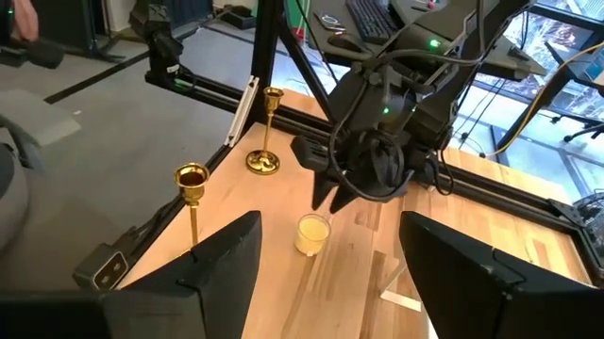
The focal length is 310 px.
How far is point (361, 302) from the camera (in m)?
0.440
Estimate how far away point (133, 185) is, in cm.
155.0
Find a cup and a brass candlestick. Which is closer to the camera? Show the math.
Cup: at (313, 227), depth ~ 47.1 cm
Brass candlestick: at (262, 164), depth ~ 59.3 cm
Comparison: 47.1 < 59.3
Closer to the camera: cup
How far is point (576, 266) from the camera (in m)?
0.579
